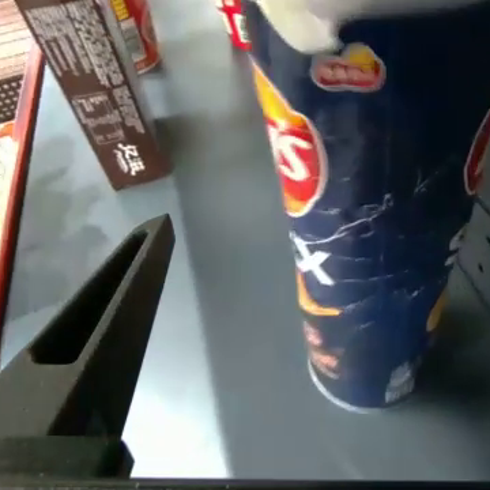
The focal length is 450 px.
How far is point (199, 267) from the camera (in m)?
0.32
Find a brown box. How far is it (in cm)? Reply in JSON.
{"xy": [74, 25], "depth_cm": 27.6}
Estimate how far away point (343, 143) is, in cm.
11.2
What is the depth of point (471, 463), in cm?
22.7
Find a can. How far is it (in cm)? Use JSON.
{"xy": [381, 106], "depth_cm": 10.3}
